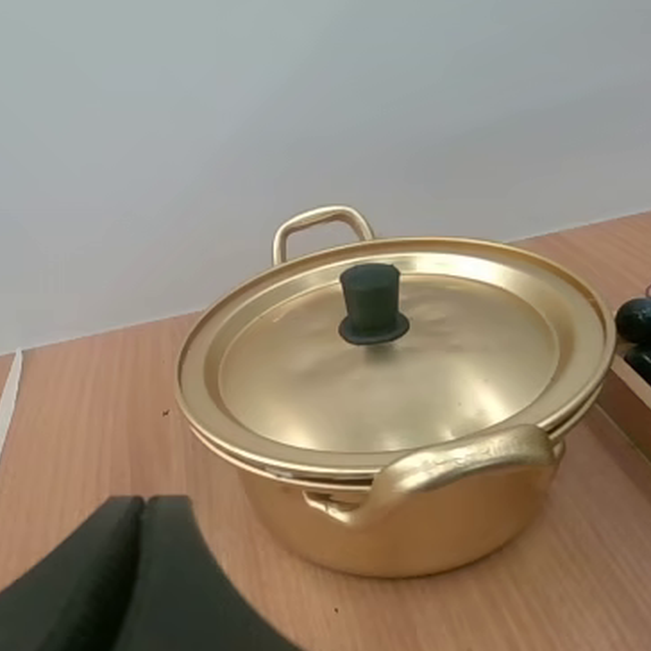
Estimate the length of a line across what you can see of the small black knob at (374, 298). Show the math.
Physical size ≈ 3.1 cm
Endpoints: (374, 263), (374, 342)
Size in pixels = 342 − 263 = 79 px
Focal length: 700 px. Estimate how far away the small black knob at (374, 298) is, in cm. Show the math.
Depth = focal length × physical size / size in pixels = 700 × 3.1 / 79 = 27.5 cm
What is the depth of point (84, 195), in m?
0.451
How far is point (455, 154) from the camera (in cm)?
45.4
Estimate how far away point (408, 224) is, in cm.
47.9
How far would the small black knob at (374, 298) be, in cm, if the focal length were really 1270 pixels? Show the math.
Depth = focal length × physical size / size in pixels = 1270 × 3.1 / 79 = 49.8 cm
